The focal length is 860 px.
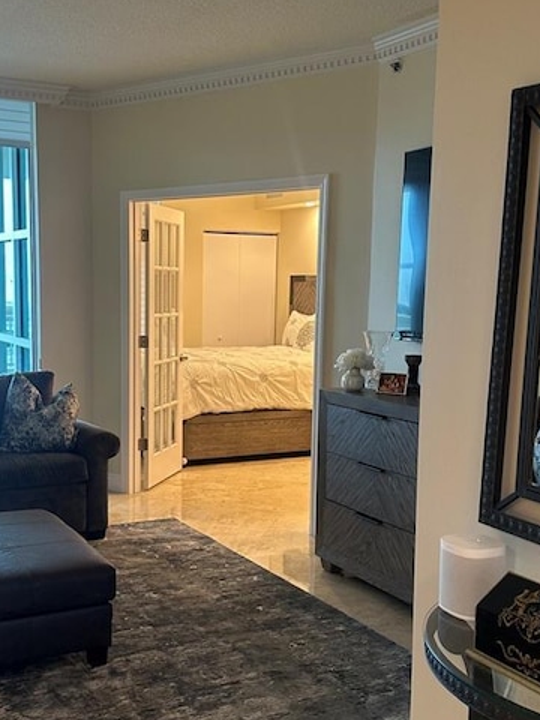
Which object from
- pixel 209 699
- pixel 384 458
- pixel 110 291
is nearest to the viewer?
pixel 209 699

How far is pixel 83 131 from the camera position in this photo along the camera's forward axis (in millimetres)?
5986

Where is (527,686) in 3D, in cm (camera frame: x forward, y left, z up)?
(158, -47, -59)

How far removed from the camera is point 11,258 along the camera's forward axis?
240 inches

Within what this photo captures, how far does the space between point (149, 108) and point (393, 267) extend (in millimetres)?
2190

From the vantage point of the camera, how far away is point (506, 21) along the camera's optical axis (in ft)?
6.26

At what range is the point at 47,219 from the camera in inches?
232

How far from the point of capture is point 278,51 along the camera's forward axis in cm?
487

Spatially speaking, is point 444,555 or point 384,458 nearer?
point 444,555

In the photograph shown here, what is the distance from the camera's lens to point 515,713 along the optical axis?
149 cm

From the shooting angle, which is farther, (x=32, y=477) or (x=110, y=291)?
(x=110, y=291)

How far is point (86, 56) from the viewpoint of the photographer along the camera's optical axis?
4.94 m

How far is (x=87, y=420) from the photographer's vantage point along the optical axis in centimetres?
612

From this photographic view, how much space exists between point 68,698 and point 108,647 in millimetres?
311

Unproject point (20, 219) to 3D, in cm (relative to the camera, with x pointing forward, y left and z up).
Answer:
(601, 176, 98)

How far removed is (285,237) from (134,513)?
4.91 metres

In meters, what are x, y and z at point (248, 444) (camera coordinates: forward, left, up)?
(7.06, 0.18, -0.70)

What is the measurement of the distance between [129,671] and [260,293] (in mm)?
6571

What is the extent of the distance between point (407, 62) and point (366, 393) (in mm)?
1675

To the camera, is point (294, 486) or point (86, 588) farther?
point (294, 486)

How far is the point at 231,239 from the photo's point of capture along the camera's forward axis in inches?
362

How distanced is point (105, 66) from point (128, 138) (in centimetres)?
69

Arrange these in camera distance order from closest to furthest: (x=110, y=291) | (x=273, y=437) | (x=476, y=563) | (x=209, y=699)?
(x=476, y=563)
(x=209, y=699)
(x=110, y=291)
(x=273, y=437)
